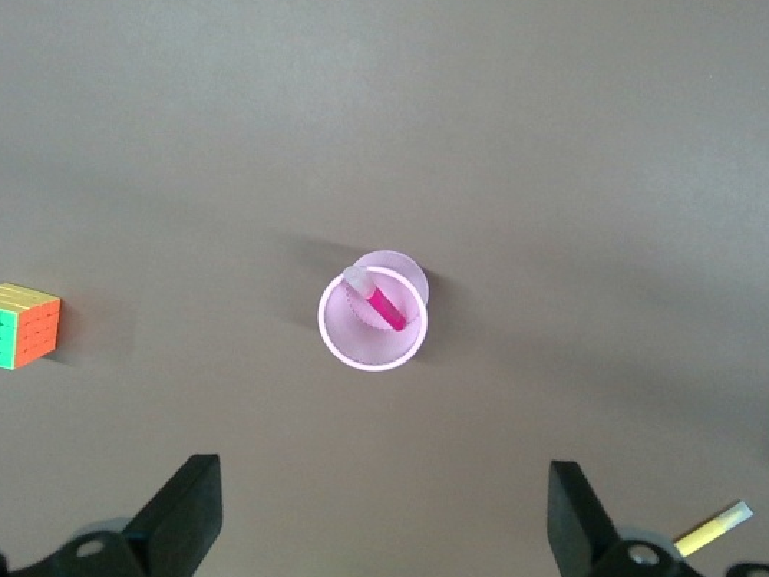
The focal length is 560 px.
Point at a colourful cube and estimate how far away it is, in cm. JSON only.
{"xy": [6, 320], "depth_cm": 51.7}
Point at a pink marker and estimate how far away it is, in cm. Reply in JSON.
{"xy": [356, 276], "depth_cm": 43.4}
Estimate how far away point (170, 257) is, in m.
0.554
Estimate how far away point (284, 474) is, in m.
0.601
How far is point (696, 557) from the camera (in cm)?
59.3
